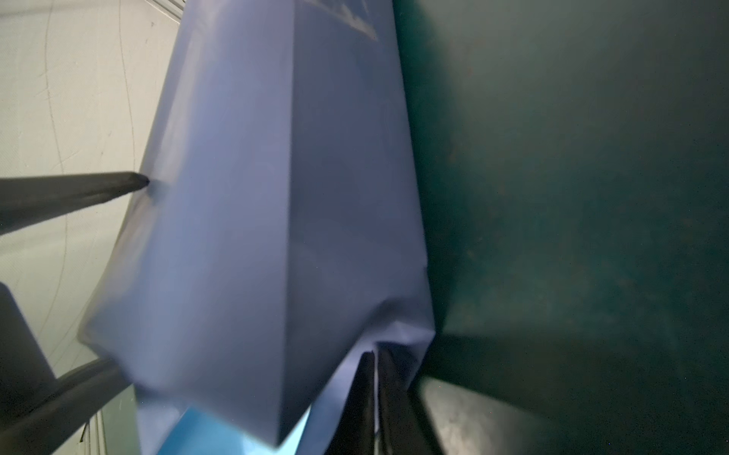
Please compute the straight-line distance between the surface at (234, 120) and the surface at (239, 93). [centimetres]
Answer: 0.9 cm
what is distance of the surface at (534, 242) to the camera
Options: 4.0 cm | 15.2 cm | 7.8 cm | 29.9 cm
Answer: 7.8 cm
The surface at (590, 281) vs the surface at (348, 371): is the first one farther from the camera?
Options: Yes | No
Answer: No
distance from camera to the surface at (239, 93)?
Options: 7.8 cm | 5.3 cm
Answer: 7.8 cm
